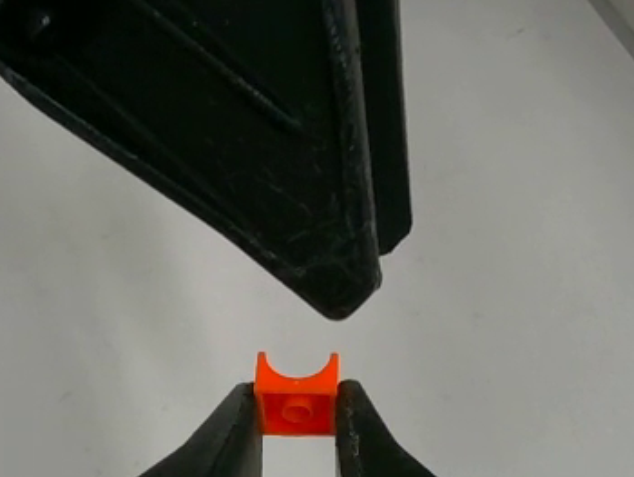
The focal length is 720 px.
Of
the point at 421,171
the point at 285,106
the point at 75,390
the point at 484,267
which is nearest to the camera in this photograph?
the point at 285,106

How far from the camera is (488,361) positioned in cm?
38.6

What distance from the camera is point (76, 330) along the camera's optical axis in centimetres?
37.9

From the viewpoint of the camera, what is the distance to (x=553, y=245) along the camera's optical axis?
425 mm

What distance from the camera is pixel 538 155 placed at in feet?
1.495

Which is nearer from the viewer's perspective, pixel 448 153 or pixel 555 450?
pixel 555 450

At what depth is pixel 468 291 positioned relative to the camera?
406 mm

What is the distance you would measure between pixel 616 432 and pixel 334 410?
293 mm

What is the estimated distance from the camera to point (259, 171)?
12.9cm

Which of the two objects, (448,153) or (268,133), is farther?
(448,153)

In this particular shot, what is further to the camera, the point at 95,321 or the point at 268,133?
the point at 95,321

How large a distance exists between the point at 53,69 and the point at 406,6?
1.367ft

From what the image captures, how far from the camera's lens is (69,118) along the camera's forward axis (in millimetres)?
123

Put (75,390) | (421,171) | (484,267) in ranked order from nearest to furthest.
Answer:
(75,390) < (484,267) < (421,171)

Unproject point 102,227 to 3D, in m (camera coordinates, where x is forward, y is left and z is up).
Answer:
(0.409, 0.121, 0.006)

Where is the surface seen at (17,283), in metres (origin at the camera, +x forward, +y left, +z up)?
(0.389, 0.163, -0.025)

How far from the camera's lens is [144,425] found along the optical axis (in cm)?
35.7

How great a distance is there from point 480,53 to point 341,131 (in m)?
0.396

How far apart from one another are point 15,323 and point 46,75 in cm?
28.7

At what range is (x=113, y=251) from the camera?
402 millimetres

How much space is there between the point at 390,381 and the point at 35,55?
28.8cm

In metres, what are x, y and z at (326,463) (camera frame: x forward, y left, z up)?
(0.354, -0.005, -0.114)

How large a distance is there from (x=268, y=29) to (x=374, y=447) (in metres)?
0.070
